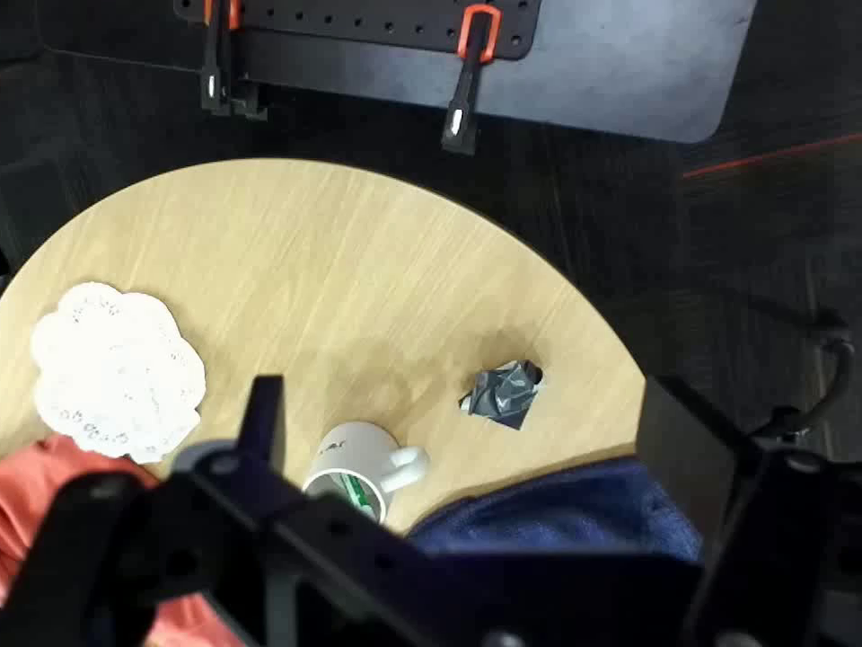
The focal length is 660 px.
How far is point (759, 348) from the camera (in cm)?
140.1
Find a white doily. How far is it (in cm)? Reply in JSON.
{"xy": [121, 367], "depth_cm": 78.8}
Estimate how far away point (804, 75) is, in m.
1.229
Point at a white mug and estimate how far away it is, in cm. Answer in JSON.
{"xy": [356, 452], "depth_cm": 69.2}
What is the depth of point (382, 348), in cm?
71.6
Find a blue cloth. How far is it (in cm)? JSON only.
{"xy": [593, 509], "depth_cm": 69.8}
